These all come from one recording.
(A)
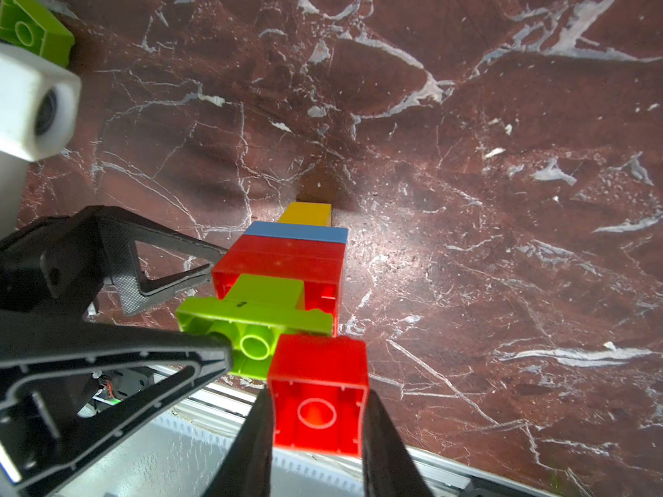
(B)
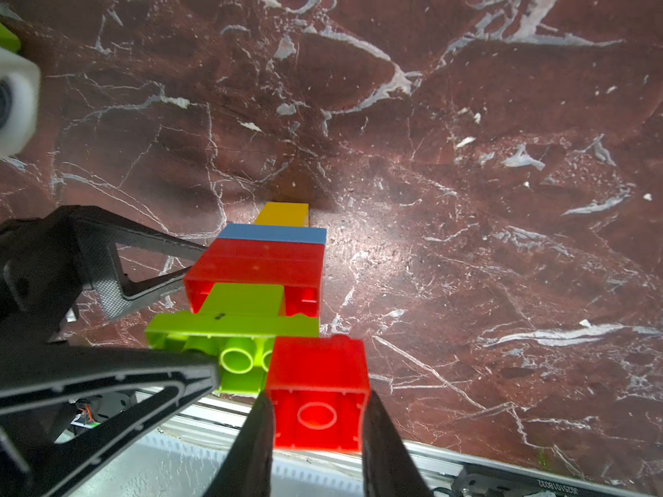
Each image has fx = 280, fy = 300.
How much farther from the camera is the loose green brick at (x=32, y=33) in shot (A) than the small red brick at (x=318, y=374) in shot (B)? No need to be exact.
10 centimeters.
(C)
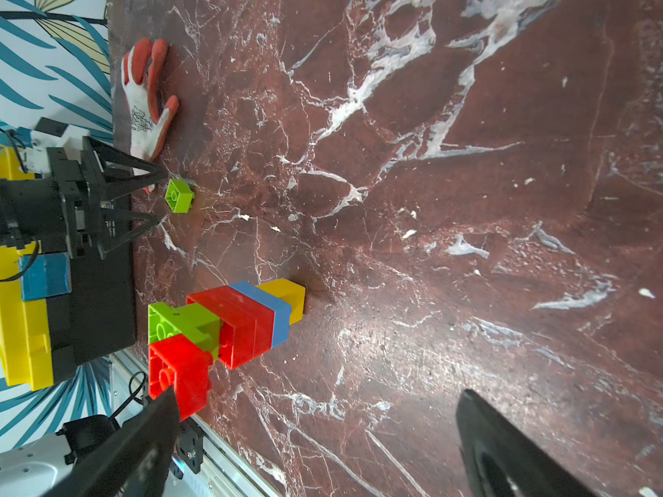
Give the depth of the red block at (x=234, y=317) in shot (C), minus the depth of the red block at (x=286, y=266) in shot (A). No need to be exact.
6 centimeters.
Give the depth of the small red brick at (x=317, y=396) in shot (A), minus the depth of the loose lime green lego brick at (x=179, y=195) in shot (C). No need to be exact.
-28 centimeters.
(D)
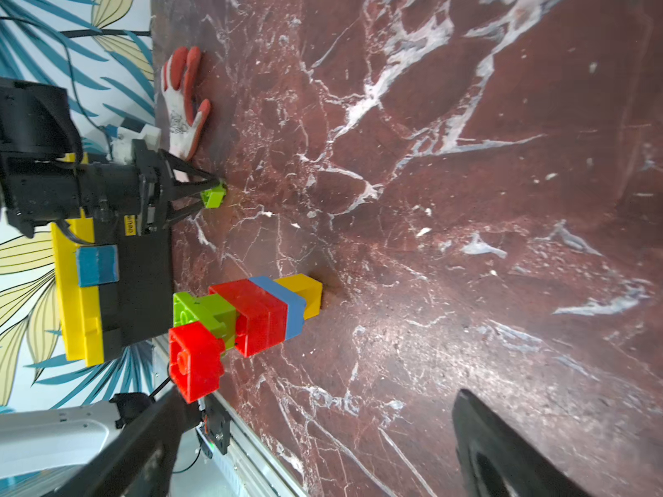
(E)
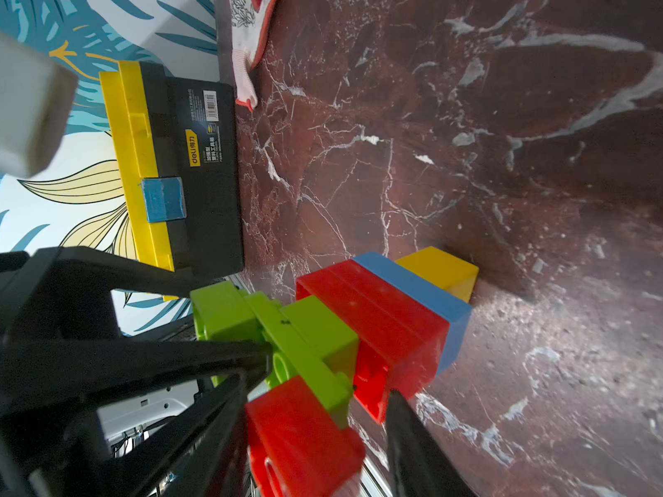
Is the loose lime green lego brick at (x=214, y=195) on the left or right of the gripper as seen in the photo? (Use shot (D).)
Left.
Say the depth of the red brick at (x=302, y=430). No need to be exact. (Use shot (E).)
Around 8 centimeters.
